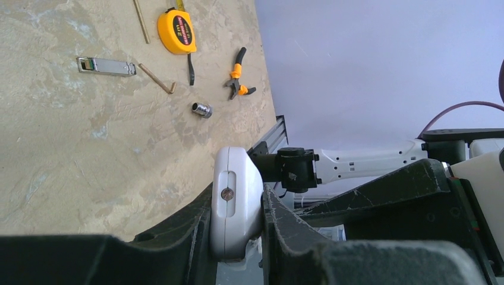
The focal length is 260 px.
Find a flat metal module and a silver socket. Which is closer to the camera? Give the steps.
Flat metal module: pixel (106, 66), depth ≈ 25.5 cm
Silver socket: pixel (201, 110), depth ≈ 39.4 cm
Comparison: 25.5 < 39.4
Answer: flat metal module
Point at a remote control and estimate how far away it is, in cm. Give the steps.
Pixel: (236, 196)
Edges: (234, 260), (241, 147)
Span in pixels = √((241 - 234)² + (260 - 147)²) = 113 px
Real span ≈ 4.6 cm
Depth = focal length × real span / span in pixels = 260 × 4.6 / 113 = 10.6 cm
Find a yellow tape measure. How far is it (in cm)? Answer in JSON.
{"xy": [176, 31], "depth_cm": 34.3}
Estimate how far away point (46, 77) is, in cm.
21.3
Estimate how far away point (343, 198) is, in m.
0.17
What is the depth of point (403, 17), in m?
0.62
